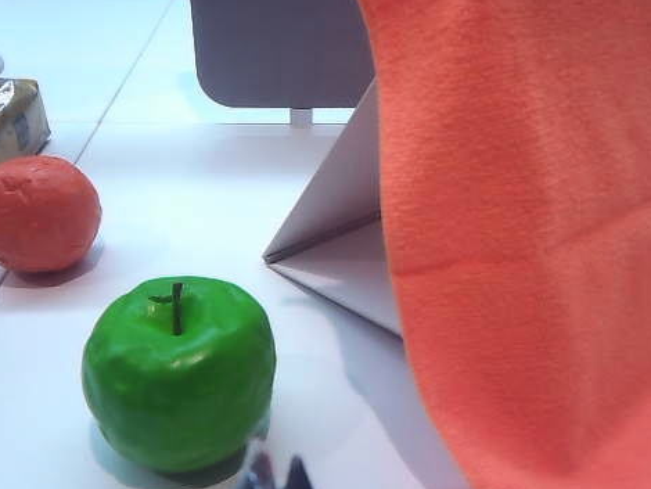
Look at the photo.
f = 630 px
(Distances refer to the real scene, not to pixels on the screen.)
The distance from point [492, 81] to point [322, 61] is 40.0 cm.
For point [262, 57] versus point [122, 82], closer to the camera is point [262, 57].
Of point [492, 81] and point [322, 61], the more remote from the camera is point [322, 61].
